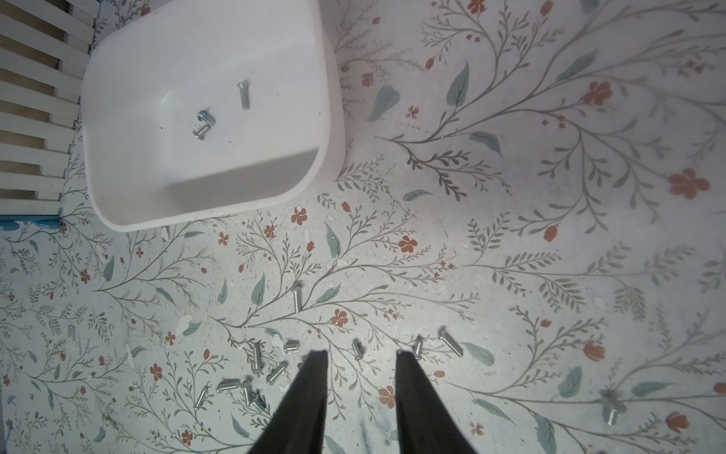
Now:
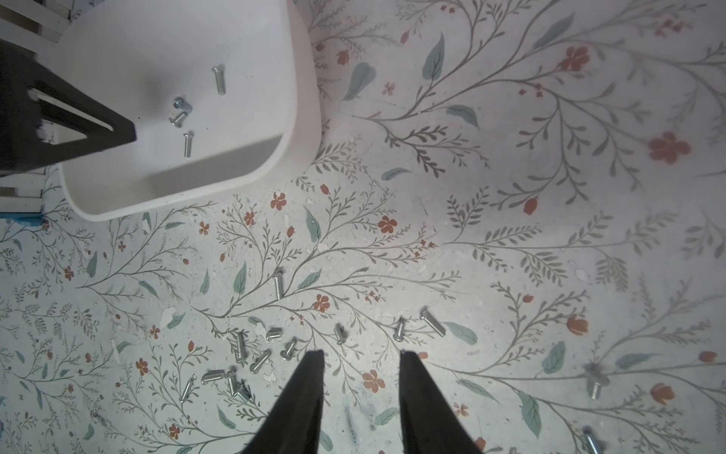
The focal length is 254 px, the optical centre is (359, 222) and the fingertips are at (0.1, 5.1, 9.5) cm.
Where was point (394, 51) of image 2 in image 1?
[419, 76]
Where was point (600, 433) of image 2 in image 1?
out of view
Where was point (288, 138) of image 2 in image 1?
[321, 160]
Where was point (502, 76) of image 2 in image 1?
[526, 106]
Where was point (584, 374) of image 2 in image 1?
[600, 400]
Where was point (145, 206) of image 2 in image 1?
[173, 220]
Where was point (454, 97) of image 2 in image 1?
[477, 124]
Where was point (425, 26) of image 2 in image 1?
[451, 53]
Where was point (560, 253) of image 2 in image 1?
[579, 281]
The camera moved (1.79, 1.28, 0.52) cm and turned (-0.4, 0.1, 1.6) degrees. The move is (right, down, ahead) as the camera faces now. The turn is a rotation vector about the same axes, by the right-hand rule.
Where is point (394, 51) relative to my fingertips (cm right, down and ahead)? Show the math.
Match in image 1: (419, 76)
Lens distortion: small
Without the rotation = (419, 76) rotated by (0.4, -0.1, -1.6) degrees = (415, 72)
Disparity in x = 415 - 394 = 21 px
Pixels from centre = 415 - 359 = 56 px
Depth = (focal length * move right - pixels from centre * move ahead) / disparity = (254 * 1.79 - 56 * 0.52) / 21 = (454.66 - 29.12) / 21 = 425.54 / 21 = 20.3 cm
Right of the camera ~ 2.7 cm
Down from the camera ~ -12.7 cm
Offset = (right, down, depth) - fingertips = (2.7, -12.7, 20.3) - (0.1, 5.1, 9.5) = (2.6, -17.8, 10.8) cm
Would the fingertips close on that exact spot? no
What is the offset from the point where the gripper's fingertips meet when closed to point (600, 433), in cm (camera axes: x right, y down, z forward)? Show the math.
Match in image 1: out of view, so can't triangulate
Depth by eye ~ 16.8 cm
Right of the camera ~ 16.0 cm
Down from the camera ~ 13.0 cm
Offset = (right, down, depth) - fingertips = (16.0, 13.0, 16.8) - (0.1, 5.1, 9.5) = (15.9, 7.9, 7.3) cm
Would the fingertips close on that exact spot? no
